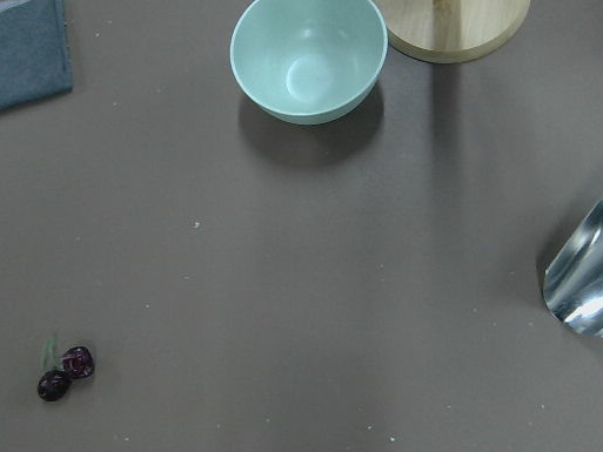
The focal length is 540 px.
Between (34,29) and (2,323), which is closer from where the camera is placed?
(2,323)

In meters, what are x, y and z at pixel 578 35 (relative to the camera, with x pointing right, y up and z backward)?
(0.252, 0.173, -0.494)

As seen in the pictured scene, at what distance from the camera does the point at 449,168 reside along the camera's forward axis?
477 millimetres

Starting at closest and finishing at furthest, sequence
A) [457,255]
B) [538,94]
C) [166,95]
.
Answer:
[457,255]
[538,94]
[166,95]

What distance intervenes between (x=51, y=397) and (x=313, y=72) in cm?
36.8

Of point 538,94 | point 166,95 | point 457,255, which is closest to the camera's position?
point 457,255

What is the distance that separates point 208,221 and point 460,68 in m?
0.270

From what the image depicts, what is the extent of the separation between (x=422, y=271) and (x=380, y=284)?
1.46 inches

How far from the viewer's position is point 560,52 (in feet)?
1.615

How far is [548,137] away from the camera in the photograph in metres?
0.471

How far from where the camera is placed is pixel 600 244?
0.409m

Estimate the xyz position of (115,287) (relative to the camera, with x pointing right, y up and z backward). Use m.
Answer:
(-0.167, -0.055, -0.491)

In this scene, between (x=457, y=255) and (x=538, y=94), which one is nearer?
(x=457, y=255)

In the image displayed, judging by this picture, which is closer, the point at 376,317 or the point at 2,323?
the point at 376,317

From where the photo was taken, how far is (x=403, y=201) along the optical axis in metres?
0.475

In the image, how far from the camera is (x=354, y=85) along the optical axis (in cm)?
49.1

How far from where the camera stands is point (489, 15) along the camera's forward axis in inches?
19.68

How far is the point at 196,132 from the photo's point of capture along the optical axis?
0.524 meters

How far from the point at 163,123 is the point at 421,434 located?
1.196 feet

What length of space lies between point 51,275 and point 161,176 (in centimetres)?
13.6

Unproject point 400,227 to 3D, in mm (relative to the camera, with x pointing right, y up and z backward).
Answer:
(85, -1, -468)

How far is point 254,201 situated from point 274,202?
1.9 centimetres

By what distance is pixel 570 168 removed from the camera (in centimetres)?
46.1
